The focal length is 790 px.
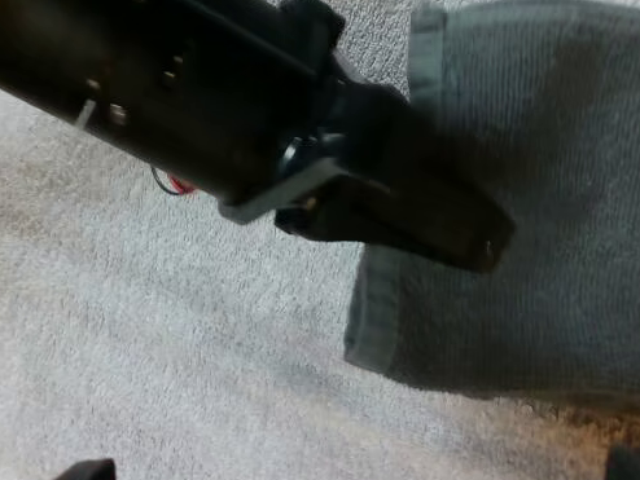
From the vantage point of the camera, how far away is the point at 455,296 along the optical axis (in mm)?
289

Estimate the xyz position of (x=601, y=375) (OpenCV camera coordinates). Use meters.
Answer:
(0.103, 0.050, 0.289)

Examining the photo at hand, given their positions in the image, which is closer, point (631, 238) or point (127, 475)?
point (631, 238)

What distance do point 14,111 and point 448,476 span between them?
0.304 meters

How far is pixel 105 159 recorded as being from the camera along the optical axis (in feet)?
1.370

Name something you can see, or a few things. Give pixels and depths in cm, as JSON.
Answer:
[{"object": "towel", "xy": [592, 163], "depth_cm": 27.1}]

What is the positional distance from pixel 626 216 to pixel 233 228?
18.4cm

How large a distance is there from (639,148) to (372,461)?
0.560 feet

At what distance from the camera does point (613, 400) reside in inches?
11.98

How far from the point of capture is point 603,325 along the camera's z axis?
282mm

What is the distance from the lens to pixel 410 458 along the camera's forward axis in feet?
1.108

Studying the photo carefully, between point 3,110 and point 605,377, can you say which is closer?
point 605,377

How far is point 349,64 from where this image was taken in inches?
14.70

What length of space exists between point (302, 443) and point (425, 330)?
99mm

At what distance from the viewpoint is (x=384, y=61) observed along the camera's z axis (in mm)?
366

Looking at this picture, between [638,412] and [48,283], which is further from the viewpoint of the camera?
[48,283]

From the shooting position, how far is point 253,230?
38.0cm

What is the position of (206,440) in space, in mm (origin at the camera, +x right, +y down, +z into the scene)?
(-54, 96, 375)
